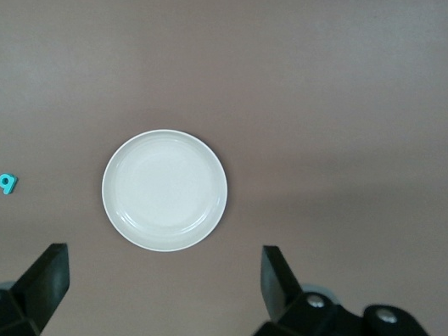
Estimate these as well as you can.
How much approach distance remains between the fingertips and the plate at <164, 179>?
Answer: Around 37.0 centimeters
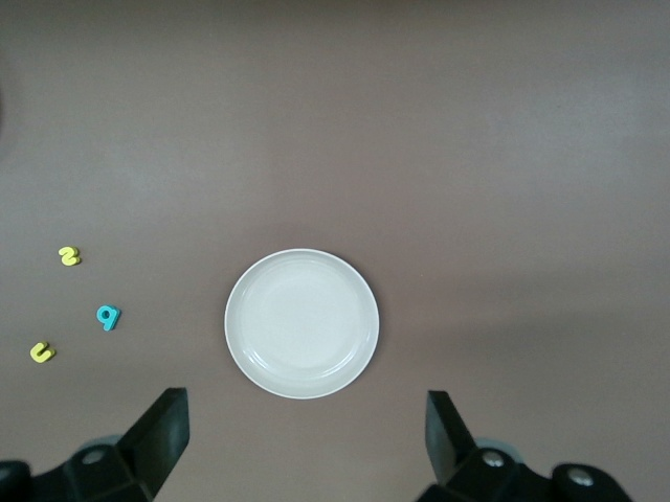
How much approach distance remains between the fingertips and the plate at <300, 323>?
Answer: Around 37.0 centimeters
